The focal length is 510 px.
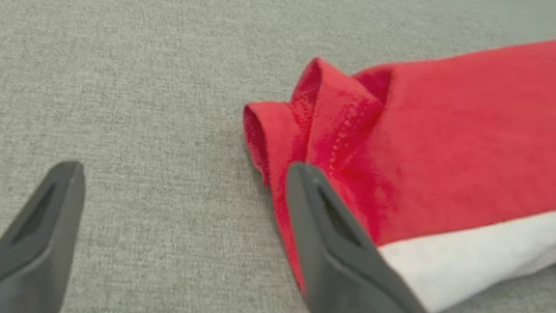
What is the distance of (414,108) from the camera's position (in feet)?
0.582

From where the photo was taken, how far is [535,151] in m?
0.176

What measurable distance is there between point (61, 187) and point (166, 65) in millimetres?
141

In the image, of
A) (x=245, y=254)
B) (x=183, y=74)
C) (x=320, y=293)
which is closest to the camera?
(x=320, y=293)

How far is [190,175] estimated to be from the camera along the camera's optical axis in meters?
0.179

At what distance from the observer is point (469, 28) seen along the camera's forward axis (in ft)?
1.114

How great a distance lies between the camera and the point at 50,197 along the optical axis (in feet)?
0.284

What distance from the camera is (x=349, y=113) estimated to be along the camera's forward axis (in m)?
0.174

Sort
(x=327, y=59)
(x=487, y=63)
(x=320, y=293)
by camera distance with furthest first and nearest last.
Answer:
(x=327, y=59)
(x=487, y=63)
(x=320, y=293)

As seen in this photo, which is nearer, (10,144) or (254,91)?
(10,144)

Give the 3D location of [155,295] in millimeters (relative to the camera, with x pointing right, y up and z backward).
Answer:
(-35, -41, -143)

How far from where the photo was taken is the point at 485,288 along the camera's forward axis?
0.549 ft

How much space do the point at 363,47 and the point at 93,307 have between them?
198 mm

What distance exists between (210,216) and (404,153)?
64 mm

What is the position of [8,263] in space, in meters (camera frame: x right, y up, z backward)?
(-0.041, -0.017, -0.072)

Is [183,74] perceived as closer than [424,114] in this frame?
No

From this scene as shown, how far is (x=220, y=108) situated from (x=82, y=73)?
0.060 metres

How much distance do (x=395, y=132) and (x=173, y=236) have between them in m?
0.078

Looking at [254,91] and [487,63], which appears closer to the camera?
[487,63]

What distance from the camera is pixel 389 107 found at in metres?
0.176

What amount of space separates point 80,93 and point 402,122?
0.392 feet

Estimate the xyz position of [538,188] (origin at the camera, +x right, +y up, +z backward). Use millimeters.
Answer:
(78, -10, -172)

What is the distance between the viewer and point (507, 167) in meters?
0.173
